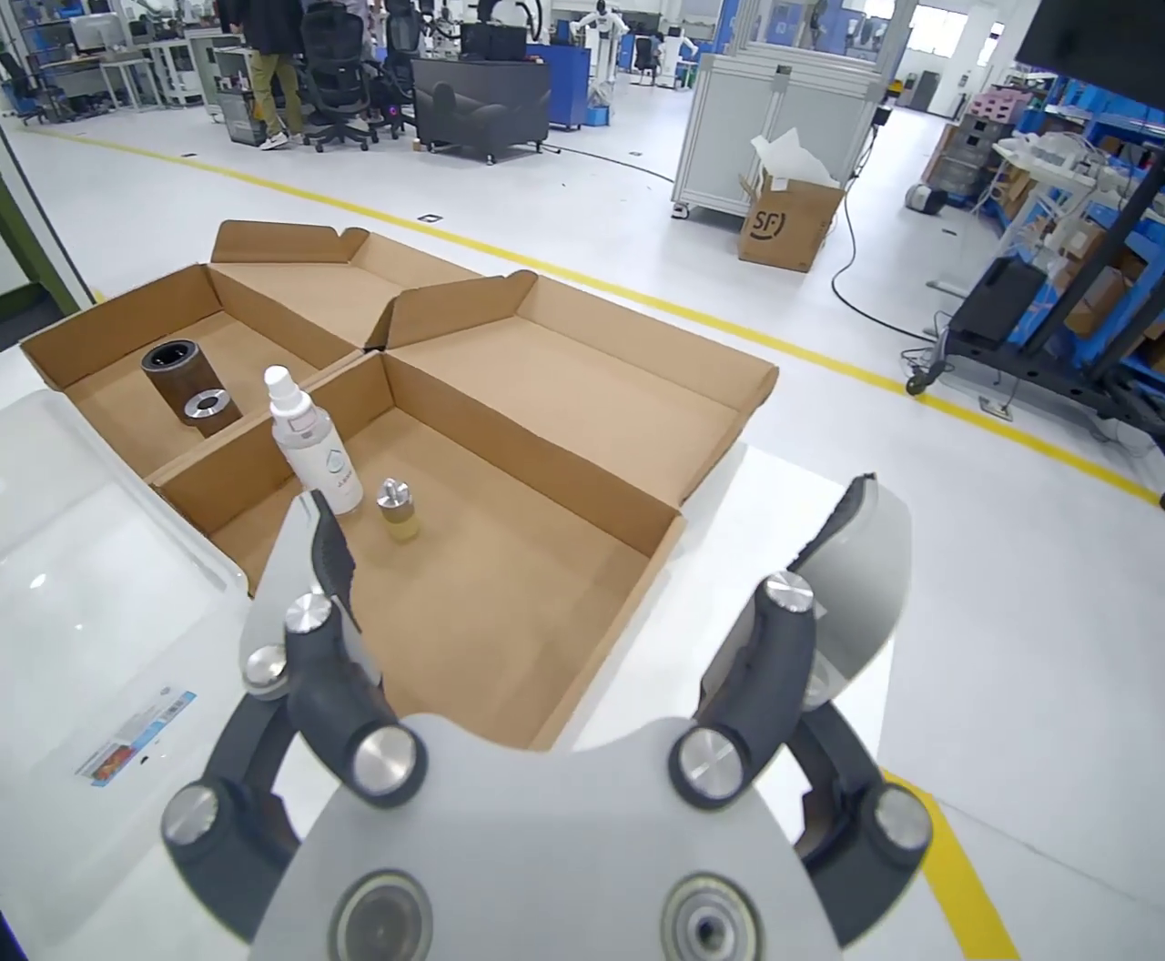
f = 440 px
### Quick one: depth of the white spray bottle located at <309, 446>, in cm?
approximately 30.7 centimetres

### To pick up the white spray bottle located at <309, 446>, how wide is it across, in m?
approximately 0.041 metres

